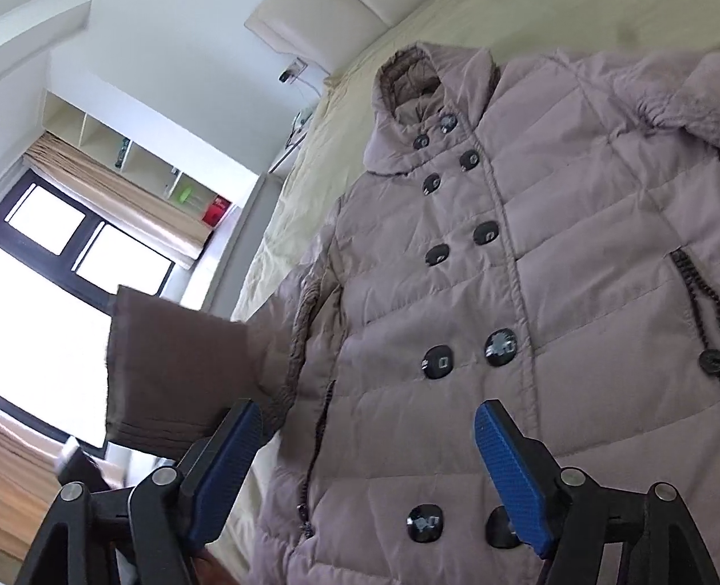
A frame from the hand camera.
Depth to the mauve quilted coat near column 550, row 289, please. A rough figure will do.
23 centimetres.

